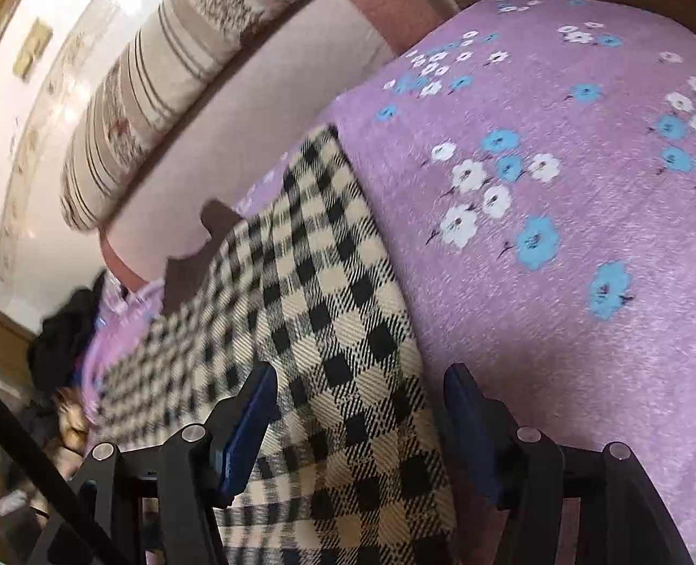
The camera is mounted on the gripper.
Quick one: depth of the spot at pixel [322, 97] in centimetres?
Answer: 43.1 centimetres.
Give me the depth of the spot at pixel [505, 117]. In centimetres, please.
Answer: 18.8 centimetres.
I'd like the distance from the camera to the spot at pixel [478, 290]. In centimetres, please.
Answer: 14.9 centimetres.
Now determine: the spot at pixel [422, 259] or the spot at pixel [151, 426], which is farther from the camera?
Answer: The spot at pixel [151, 426].
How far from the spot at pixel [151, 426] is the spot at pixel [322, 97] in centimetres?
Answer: 46.7 centimetres.
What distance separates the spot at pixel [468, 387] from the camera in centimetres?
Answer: 9.5 centimetres.
